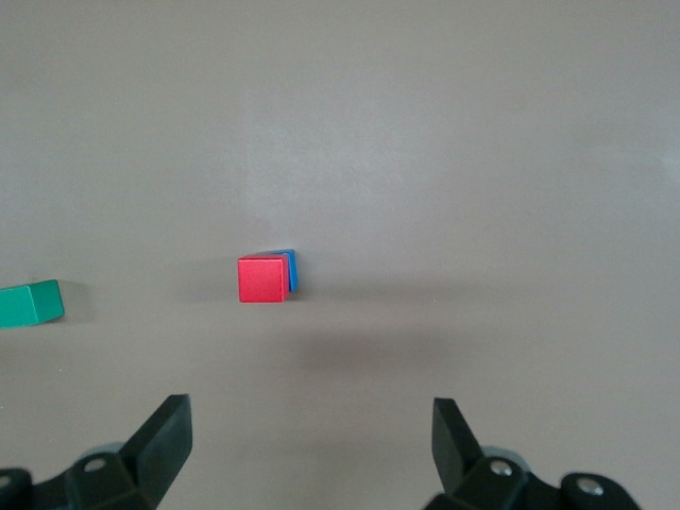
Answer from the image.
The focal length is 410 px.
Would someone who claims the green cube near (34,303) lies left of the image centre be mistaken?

No.

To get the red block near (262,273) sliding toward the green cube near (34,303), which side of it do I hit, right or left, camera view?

Right.

